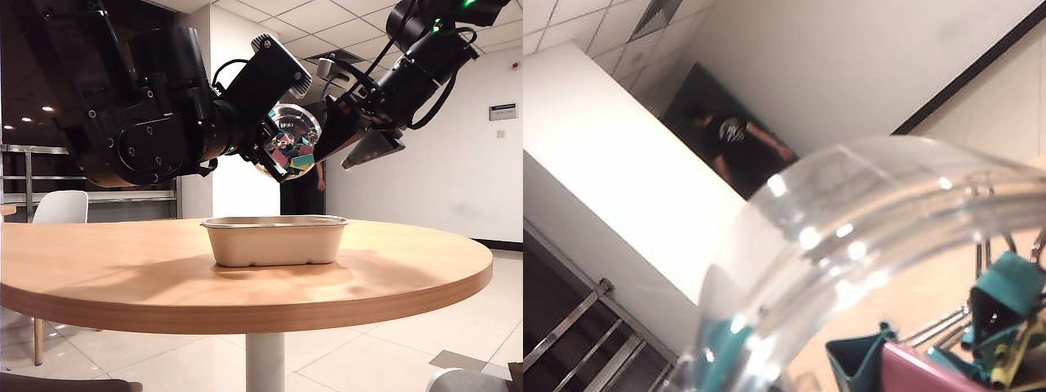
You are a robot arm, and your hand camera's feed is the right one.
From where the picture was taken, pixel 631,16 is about 3.2 metres away.
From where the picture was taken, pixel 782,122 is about 4.5 metres away.
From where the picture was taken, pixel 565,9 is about 2.6 metres away.
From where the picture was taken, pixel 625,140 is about 2.9 metres away.
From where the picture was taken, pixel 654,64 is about 4.1 metres away.
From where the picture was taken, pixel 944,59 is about 3.9 metres away.
